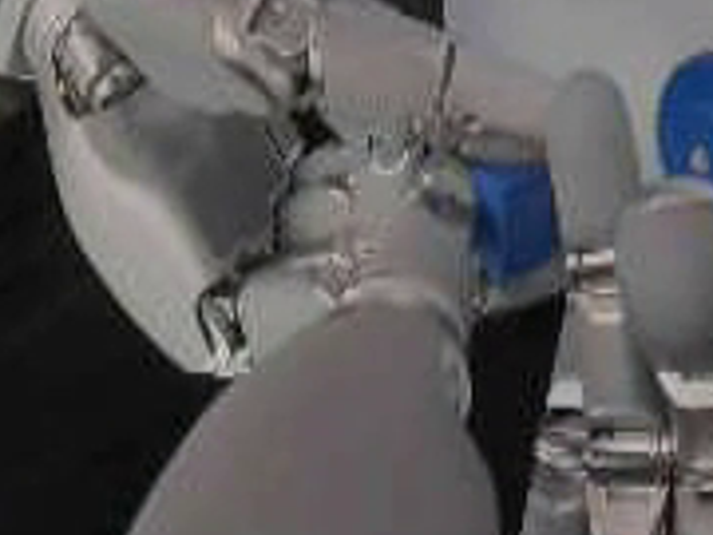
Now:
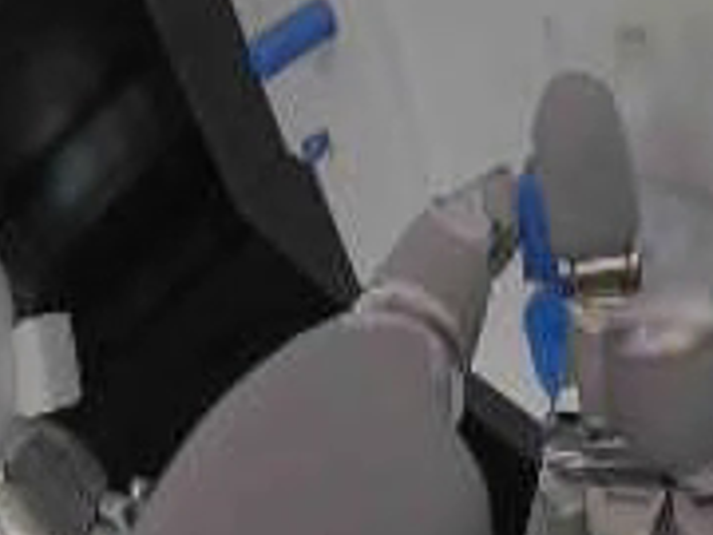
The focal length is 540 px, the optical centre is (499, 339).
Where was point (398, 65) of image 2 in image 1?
out of view
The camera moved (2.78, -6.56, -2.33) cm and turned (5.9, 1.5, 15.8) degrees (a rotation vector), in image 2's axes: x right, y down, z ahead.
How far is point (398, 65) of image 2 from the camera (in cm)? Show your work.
Same point in image 1: out of view, so can't triangulate
Depth: about 20.7 cm
